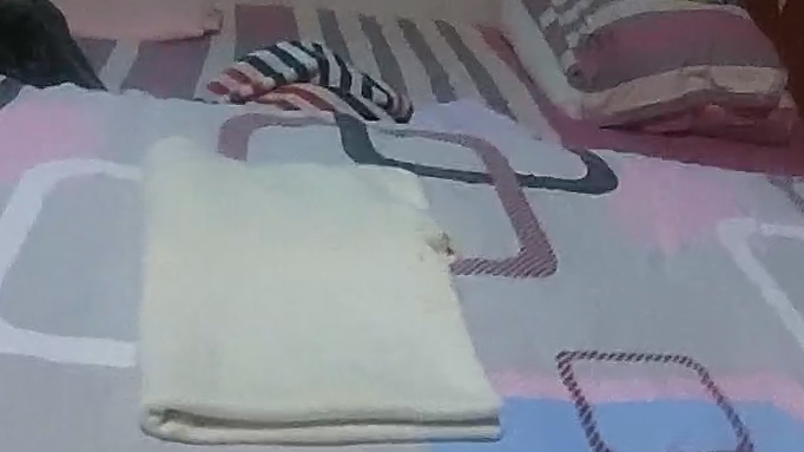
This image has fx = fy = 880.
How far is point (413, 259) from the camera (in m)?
0.52
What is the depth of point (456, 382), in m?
0.45
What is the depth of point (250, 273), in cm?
50.4
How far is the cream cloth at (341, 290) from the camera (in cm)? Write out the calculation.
True size: about 18.0 cm
Edge pixels: (139, 290), (456, 290)
Size in pixels = 456 - 139 = 317 px
Distance from the camera = focal length * true size / size in pixels = 880 * 18.0 / 317 = 50.0 cm
